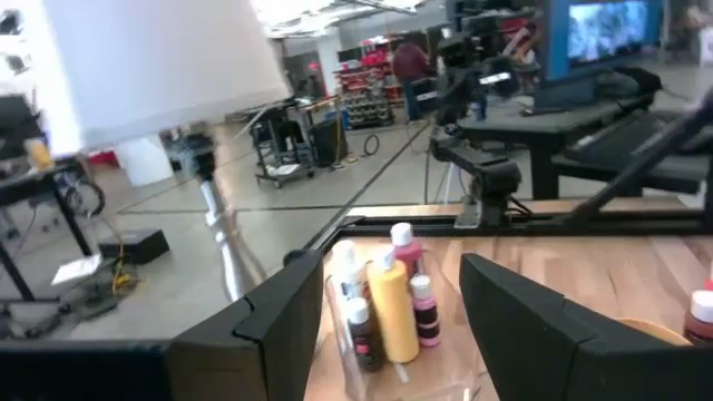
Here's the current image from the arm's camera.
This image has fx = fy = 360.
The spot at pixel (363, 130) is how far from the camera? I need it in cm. 566
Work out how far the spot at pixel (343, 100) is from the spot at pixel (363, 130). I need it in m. 0.62
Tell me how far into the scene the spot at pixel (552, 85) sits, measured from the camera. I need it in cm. 95
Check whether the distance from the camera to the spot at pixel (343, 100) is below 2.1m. no
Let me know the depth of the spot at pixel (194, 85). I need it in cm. 33
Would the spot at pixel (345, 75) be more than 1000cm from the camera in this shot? no
